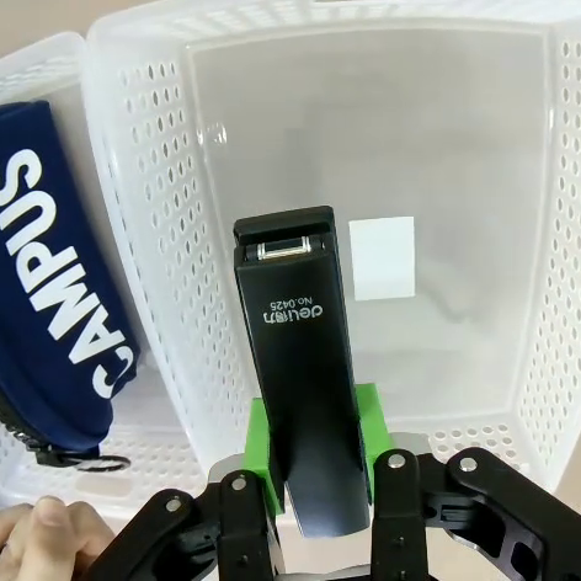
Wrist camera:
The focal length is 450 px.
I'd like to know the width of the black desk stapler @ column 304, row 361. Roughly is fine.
1 inch
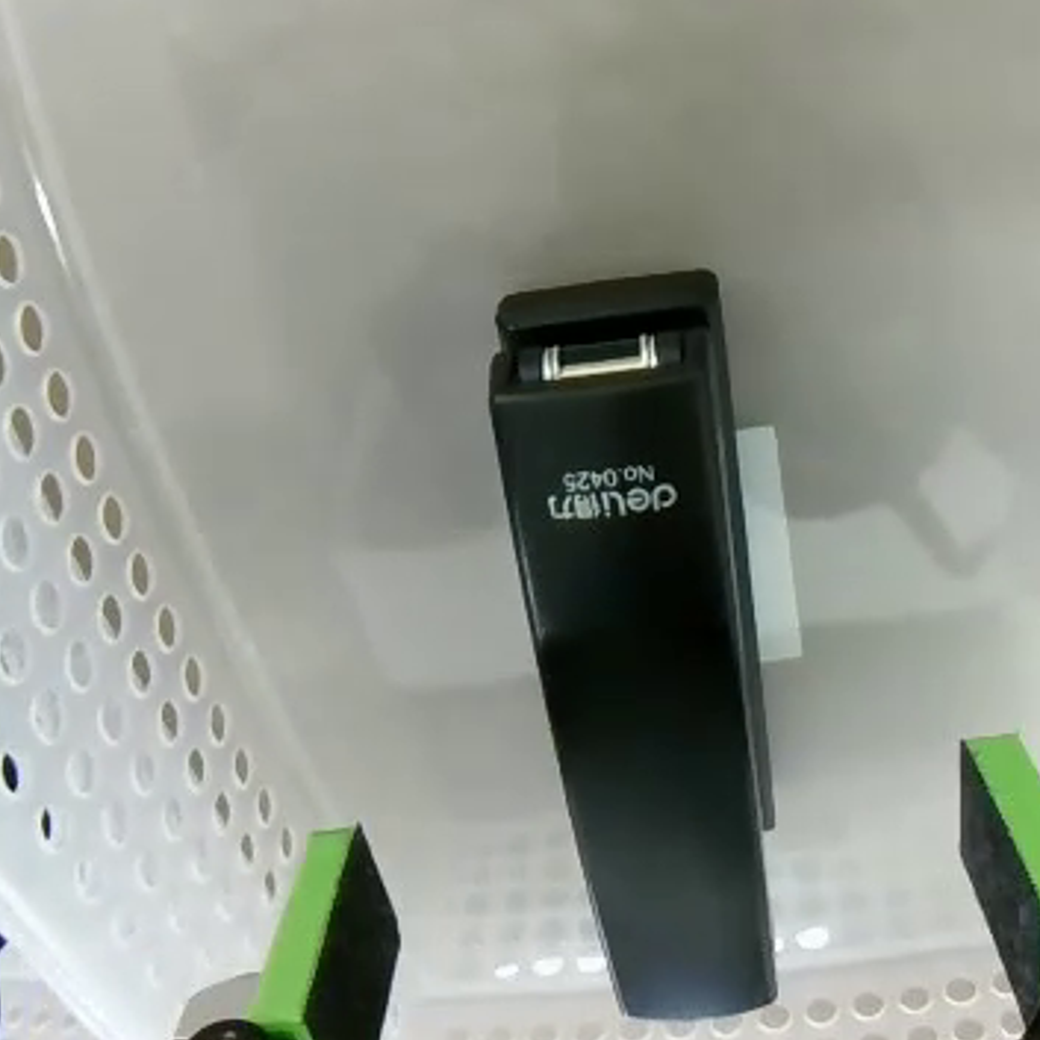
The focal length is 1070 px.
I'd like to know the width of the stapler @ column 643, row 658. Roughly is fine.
1 inch
